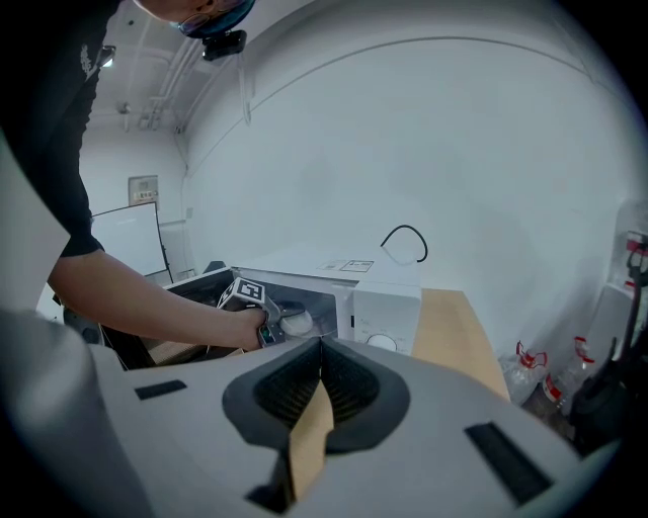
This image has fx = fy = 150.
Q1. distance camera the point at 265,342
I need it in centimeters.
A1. roughly 24.0 centimeters

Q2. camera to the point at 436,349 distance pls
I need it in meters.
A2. roughly 0.300 meters

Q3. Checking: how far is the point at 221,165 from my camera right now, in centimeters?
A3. roughly 112.3 centimeters

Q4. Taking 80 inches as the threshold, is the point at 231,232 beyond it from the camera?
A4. no

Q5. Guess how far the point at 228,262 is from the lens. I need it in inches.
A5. roughly 54.3 inches

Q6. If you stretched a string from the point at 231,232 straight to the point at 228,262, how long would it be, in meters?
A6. roughly 0.335 meters

